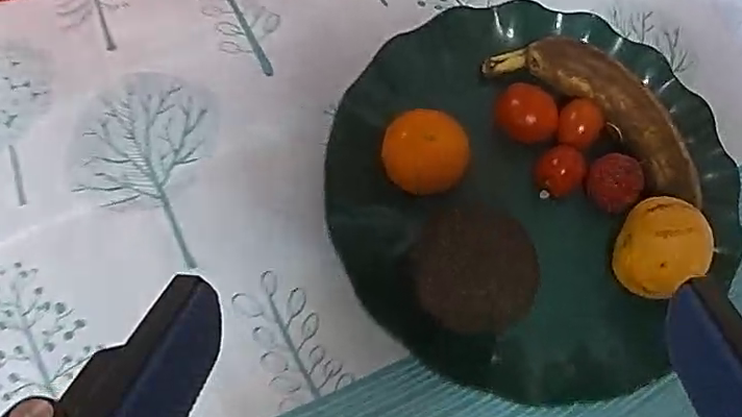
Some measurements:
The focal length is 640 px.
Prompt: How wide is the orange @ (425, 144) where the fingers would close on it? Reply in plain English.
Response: The estimated width of the orange @ (425, 144) is 4.6 centimeters.

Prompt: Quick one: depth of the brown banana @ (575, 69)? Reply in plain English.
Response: The brown banana @ (575, 69) appears at a camera distance of 37.4 centimeters.

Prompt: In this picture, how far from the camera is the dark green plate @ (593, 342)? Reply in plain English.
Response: From the lens, the dark green plate @ (593, 342) is about 31.6 centimeters away.

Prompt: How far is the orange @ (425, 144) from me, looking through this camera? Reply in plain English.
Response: From the lens, the orange @ (425, 144) is about 32.8 centimeters away.

